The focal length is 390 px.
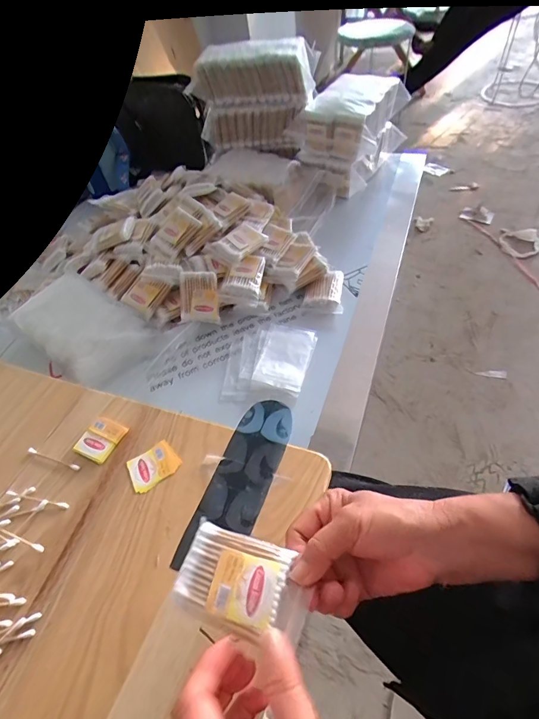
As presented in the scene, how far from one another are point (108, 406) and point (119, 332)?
144 millimetres

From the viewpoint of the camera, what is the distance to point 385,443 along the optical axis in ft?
3.077

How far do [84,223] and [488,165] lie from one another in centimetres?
183.8

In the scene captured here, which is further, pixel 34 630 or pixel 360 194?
pixel 360 194

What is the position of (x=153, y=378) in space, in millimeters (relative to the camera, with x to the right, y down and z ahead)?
(-167, 28, 556)

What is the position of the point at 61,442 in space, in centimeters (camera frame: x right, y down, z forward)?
(-23.7, 9.5, 44.2)

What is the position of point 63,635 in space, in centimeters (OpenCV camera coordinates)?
(-17.1, 23.0, 32.3)

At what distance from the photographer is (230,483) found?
39.2 cm

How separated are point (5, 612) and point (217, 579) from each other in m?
0.219

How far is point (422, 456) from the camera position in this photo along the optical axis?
91.3 centimetres

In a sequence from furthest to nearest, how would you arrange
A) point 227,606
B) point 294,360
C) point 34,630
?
point 294,360 > point 34,630 > point 227,606

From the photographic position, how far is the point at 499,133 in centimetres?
210.0

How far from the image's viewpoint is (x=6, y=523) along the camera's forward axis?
1.256 ft

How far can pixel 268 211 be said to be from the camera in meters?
0.674

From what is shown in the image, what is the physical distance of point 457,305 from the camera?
122.3 cm

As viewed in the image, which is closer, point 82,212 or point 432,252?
point 82,212

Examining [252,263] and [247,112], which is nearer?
[252,263]

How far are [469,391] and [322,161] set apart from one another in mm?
681

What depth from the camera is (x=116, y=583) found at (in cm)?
34.2

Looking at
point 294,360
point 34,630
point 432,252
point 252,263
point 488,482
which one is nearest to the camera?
point 34,630

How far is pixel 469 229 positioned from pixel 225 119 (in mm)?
1080

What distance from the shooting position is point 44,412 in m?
0.475

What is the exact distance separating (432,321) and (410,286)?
15.9cm
